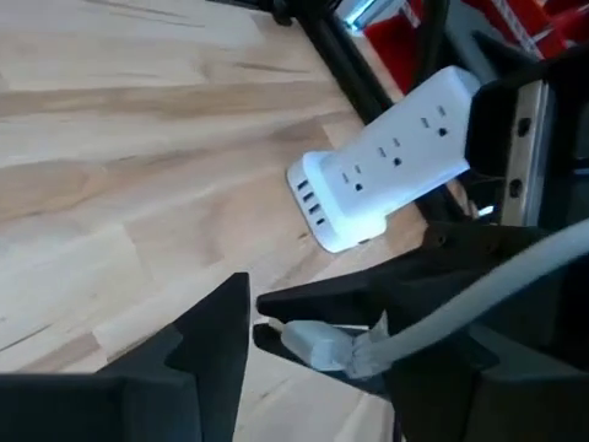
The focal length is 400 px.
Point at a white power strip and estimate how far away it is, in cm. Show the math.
Location: (356, 182)
Endpoints: (373, 121), (419, 196)
Size in the image = sqrt((419 - 373)**2 + (196 - 121)**2) = 88 px
Actual size ~ 6.3 cm
Depth = focal length * actual size / size in the image = 400 * 6.3 / 88 = 28.6 cm
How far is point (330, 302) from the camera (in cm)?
11.4
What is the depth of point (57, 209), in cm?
19.9
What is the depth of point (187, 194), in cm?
25.8
